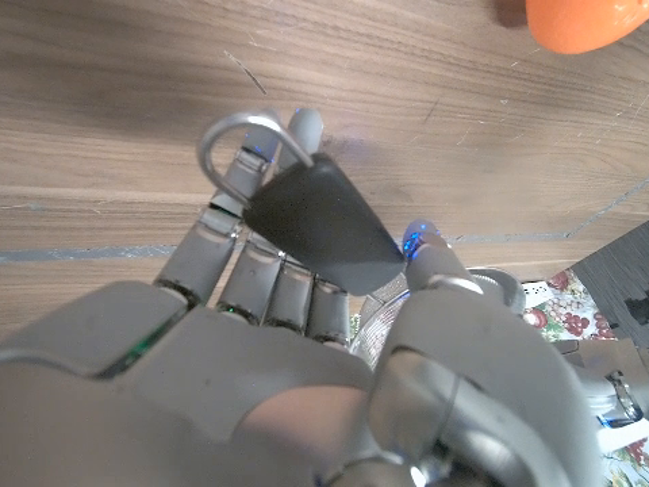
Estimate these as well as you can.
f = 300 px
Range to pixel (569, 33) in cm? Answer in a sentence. The distance between the lens and pixel (569, 33) is 18.7cm.
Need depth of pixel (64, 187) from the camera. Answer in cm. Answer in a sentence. Seen from the camera, pixel (64, 187) lies at a depth of 24.8cm.
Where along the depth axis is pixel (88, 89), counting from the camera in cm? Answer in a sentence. The range from the camera to pixel (88, 89) is 19.9cm.
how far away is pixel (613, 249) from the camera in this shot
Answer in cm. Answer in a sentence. In this image, the depth of pixel (613, 249) is roughly 155.6cm.
